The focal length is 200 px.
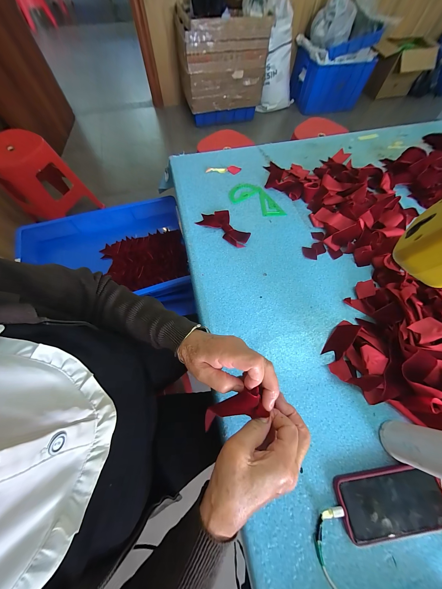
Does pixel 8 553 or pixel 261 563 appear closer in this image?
pixel 8 553

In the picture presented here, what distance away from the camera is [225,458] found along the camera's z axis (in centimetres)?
19.5

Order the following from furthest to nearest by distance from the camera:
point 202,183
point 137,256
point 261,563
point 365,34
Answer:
point 365,34 > point 137,256 > point 202,183 > point 261,563

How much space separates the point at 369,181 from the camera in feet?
1.955

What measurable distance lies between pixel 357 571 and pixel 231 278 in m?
0.500

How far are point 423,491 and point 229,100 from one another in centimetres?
252.6

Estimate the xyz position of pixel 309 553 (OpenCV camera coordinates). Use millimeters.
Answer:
(130, 378, 286)

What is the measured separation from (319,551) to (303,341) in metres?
0.304

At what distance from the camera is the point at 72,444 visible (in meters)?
0.174

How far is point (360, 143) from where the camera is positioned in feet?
2.139

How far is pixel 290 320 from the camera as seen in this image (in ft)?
1.389

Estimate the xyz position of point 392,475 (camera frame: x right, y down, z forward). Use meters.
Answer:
(0.271, 0.287, 0.309)

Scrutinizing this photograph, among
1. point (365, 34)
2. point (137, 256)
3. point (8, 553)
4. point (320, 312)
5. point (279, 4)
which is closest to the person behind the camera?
point (8, 553)

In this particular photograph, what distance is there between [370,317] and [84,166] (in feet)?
7.404

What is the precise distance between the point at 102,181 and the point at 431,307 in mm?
2171

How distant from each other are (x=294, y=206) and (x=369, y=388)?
0.464 m

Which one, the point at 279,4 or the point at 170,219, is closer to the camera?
the point at 170,219

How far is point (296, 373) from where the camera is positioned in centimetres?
38.0

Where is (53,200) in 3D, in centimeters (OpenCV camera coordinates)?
(-107.1, -59.8, 124.9)

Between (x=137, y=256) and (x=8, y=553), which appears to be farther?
(x=137, y=256)

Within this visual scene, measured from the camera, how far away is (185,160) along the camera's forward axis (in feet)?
2.041

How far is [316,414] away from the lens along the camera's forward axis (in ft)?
1.165

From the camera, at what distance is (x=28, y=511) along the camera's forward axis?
138mm
